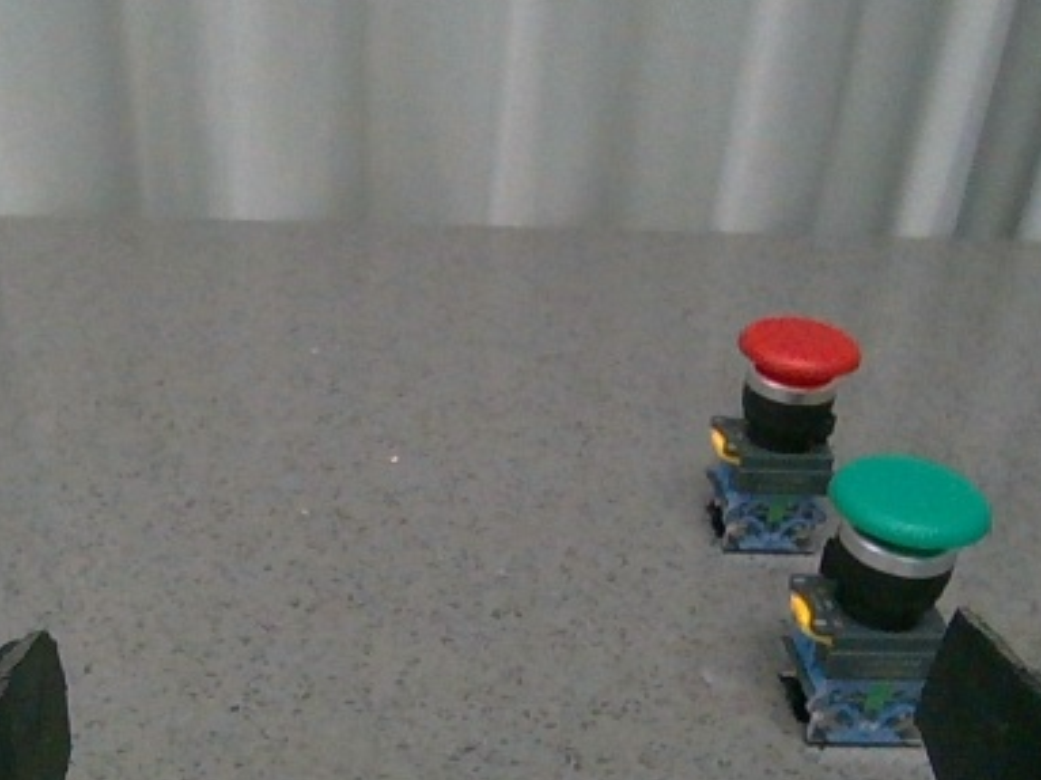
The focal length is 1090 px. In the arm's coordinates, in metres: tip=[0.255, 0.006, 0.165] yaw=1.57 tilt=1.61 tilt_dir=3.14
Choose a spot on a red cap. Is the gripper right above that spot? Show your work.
Red cap: pixel (795, 349)
Spot straight below the gripper: below the image
Offset right in the image ≈ 0.125 m
Offset up in the image ≈ 0.236 m
Image right, in the arm's axes = (cos(yaw), sin(yaw)) = (cos(1.57), sin(1.57)) = (0.001, 1.000)
Image up, in the arm's axes = (-sin(yaw), cos(yaw)) = (-1.000, 0.001)
Move = offset right × image right + offset up × image up = 0.125 × (0.001, 1.000) + 0.236 × (-1.000, 0.001) = (-0.236, 0.125) m
New position = tip + move = (0.255, 0.006) + (-0.236, 0.125) = (0.019, 0.131) m
Length of the move = √((-0.236)² + 0.125²) = 0.267 m
Lined up (within 0.02 m)? 0.267 ≥ 0.02, so no
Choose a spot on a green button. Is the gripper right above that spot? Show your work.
Green button: pixel (909, 504)
Spot straight below the gripper: below the image
Offset right in the image ≈ 0.122 m
Offset up in the image ≈ 0.145 m
Image right, in the arm's axes = (cos(yaw), sin(yaw)) = (cos(1.57), sin(1.57)) = (0.001, 1.000)
Image up, in the arm's axes = (-sin(yaw), cos(yaw)) = (-1.000, 0.001)
Move = offset right × image right + offset up × image up = 0.122 × (0.001, 1.000) + 0.145 × (-1.000, 0.001) = (-0.145, 0.122) m
New position = tip + move = (0.255, 0.006) + (-0.145, 0.122) = (0.110, 0.128) m
Length of the move = √((-0.145)² + 0.122²) = 0.189 m
Lined up (within 0.02 m)? 0.189 ≥ 0.02, so no
